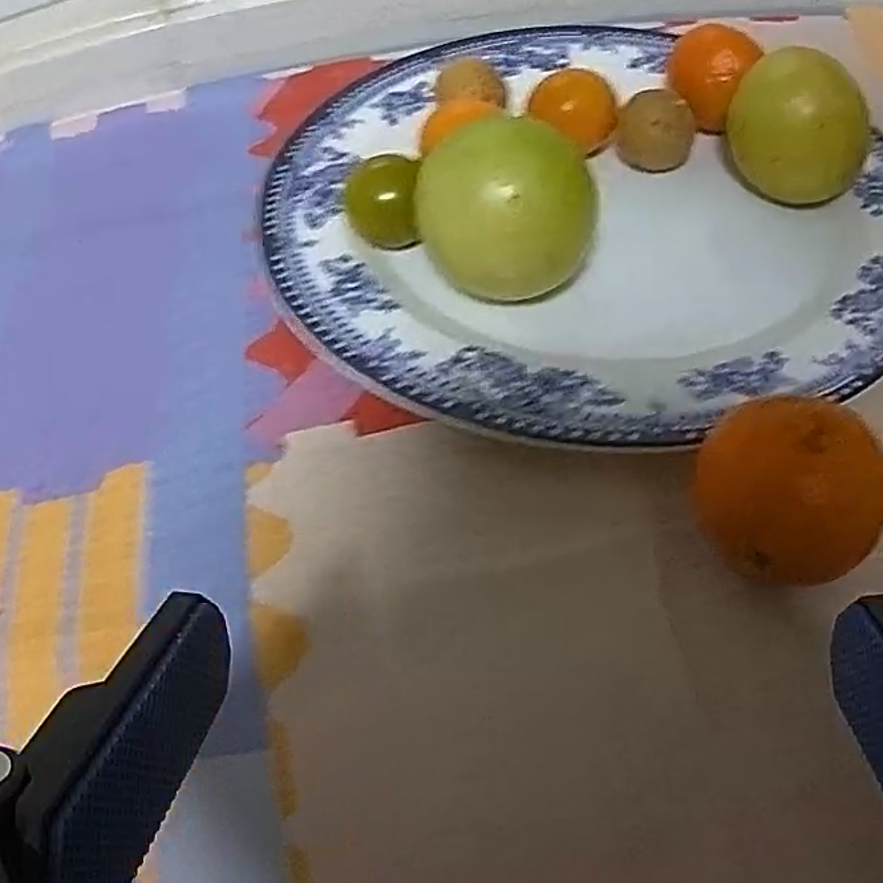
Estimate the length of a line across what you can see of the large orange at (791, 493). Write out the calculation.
Actual size ≈ 3.8 cm
Edges: (778, 583), (805, 398)
Apparent size = sqrt((805 - 778)^2 + (583 - 398)^2) = 187 px
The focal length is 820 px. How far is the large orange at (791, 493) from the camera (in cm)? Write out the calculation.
Depth = focal length * actual size / apparent size = 820 * 3.8 / 187 = 16.7 cm
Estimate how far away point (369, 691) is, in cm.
15.7
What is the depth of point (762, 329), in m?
0.22
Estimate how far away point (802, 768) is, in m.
0.14
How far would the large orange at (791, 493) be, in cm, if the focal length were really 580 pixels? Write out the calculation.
Depth = focal length * actual size / apparent size = 580 * 3.8 / 187 = 11.8 cm
